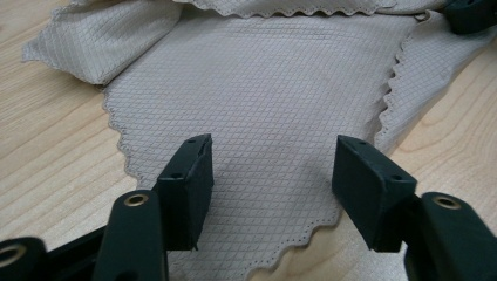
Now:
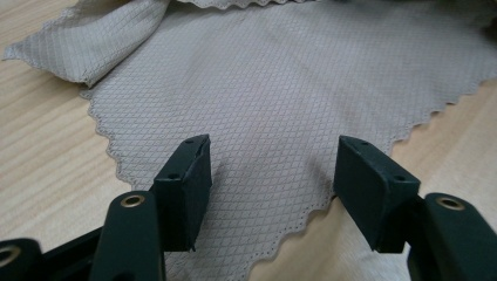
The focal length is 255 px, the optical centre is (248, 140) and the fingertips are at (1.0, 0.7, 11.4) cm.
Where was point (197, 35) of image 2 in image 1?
[215, 38]
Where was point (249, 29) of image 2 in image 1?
[269, 36]
